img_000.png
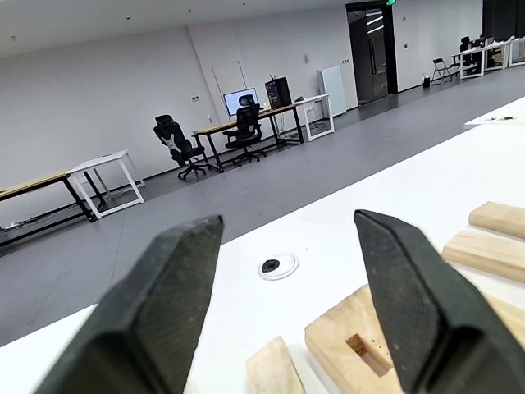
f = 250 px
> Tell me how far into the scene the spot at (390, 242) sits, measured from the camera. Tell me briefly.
The spot at (390, 242) sits about 2.8 inches away.
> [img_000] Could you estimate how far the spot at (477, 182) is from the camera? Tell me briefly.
Depth: 16.6 inches.
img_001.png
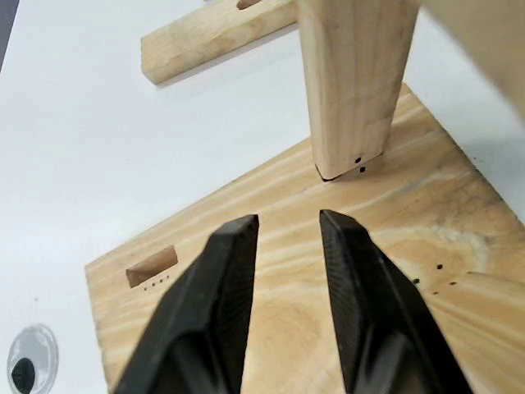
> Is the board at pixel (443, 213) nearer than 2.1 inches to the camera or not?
No
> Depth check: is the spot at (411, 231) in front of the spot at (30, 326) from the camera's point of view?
Yes
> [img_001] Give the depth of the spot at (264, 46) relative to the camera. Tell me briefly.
8.0 inches, roughly.
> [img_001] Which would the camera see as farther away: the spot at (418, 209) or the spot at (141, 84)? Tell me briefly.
The spot at (141, 84) is more distant.
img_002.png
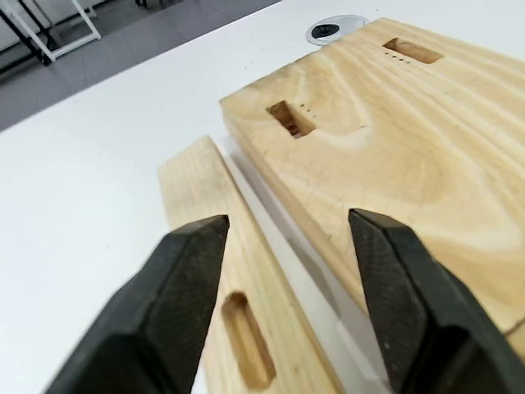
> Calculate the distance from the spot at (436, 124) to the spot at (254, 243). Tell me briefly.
Close to 4.3 inches.
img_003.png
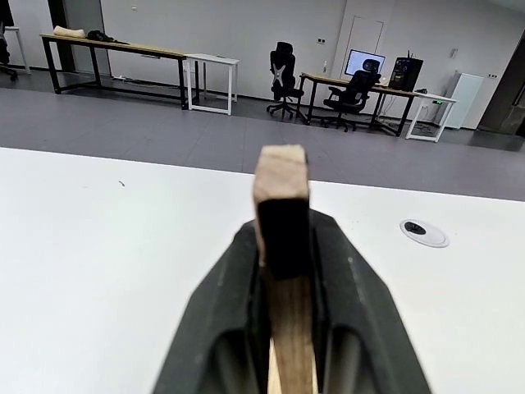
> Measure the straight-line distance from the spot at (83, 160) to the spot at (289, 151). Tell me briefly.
About 15.0 inches.
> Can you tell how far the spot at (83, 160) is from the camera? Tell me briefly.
About 13.6 inches from the camera.
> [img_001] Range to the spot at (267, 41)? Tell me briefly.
Around 8.0 inches.
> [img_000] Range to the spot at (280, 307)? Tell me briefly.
Around 11.3 inches.
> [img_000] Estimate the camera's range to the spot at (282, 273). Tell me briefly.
The spot at (282, 273) sits about 13.4 inches away.
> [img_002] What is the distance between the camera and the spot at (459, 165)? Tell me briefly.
Looks like 4.3 inches.
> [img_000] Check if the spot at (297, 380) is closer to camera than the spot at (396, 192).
Yes
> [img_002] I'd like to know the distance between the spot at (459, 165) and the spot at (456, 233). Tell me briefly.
Around 1.4 inches.
